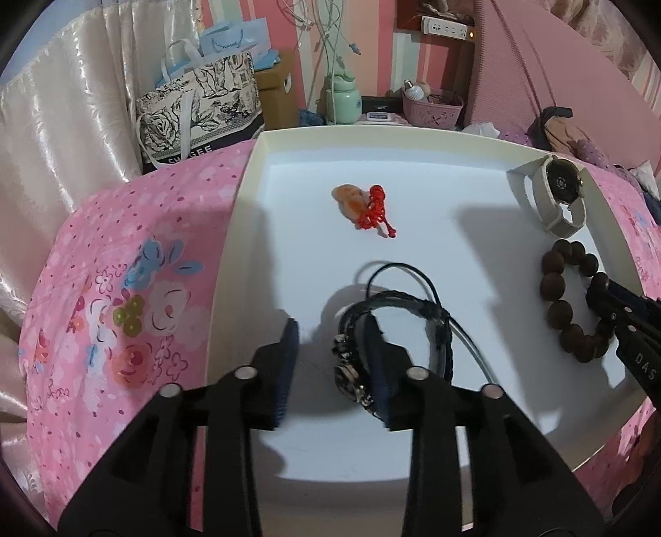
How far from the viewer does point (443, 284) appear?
0.14 meters

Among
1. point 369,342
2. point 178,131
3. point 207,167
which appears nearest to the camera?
point 369,342

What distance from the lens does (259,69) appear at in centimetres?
43.0

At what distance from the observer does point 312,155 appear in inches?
7.25

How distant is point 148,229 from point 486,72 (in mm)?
870

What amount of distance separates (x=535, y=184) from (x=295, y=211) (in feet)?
0.67

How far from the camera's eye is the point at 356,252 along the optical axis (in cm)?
15.3

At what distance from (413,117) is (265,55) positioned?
488 millimetres

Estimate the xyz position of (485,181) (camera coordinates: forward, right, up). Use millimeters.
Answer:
(178, 130, 69)

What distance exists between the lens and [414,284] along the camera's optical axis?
141 mm

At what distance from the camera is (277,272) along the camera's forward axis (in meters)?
0.15

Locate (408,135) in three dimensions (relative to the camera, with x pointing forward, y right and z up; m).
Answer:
(0.169, 0.059, 0.096)

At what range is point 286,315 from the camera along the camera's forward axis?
0.448ft

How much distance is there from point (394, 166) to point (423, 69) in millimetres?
773

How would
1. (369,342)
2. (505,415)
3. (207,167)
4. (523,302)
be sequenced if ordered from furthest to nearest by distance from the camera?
1. (207,167)
2. (523,302)
3. (369,342)
4. (505,415)

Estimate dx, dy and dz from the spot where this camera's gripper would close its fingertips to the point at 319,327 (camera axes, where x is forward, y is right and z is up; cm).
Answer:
(0.2, -0.5, 0.1)

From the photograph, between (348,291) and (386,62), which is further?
(386,62)

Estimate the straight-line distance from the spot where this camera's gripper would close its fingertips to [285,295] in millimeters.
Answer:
32

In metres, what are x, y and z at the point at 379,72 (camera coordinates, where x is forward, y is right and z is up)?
(0.649, 0.160, 0.622)

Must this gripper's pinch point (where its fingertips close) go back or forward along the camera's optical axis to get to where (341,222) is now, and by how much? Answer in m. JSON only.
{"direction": "forward", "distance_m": 0.033}

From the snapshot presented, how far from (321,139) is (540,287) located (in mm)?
190

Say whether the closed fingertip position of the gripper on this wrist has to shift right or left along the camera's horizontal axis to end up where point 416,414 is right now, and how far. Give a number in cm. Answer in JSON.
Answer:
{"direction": "right", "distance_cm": 2.6}

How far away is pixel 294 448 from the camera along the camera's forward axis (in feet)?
0.34

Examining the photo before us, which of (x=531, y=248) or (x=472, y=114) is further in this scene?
(x=472, y=114)

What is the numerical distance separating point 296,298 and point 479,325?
0.354 feet

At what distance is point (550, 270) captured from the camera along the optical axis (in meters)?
0.13

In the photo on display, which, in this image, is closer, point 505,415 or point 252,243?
point 505,415
